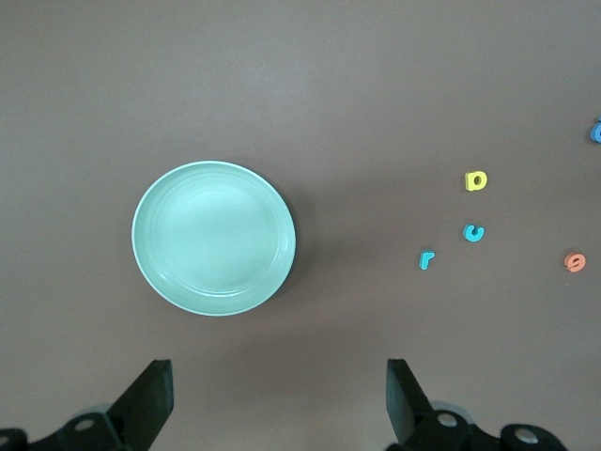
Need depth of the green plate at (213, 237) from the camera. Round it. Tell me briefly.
Roughly 0.46 m from the viewpoint.
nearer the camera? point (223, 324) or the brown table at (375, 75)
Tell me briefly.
The brown table at (375, 75), I think.
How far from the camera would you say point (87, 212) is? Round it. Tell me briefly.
About 0.45 m.
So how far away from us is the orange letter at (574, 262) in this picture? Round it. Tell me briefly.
I'd say 0.50 m.
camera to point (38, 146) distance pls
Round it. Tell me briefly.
Looks like 0.43 m.
